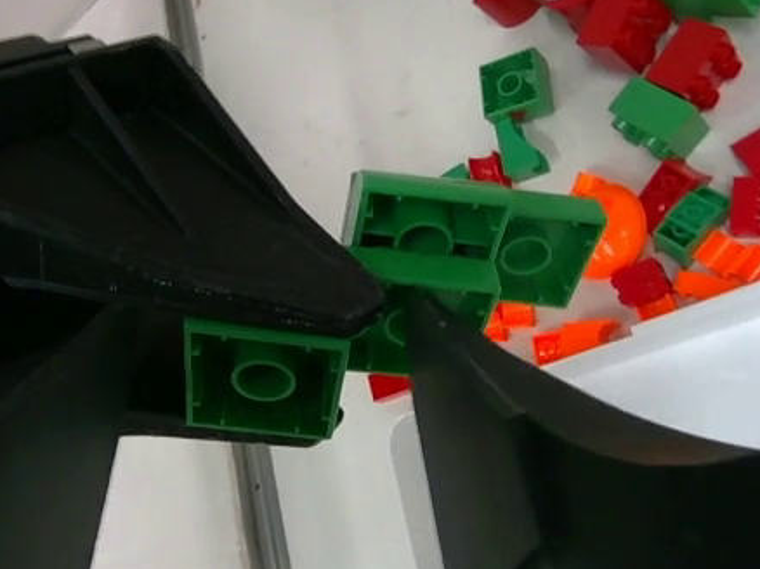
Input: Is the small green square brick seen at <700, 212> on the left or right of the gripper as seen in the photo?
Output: The small green square brick seen at <700, 212>? right.
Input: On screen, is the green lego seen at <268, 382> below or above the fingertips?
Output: In the photo, the green lego seen at <268, 382> is below the fingertips.
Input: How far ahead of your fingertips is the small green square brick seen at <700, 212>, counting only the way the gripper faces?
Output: Approx. 11.0cm.
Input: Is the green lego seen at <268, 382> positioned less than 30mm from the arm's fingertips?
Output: Yes.
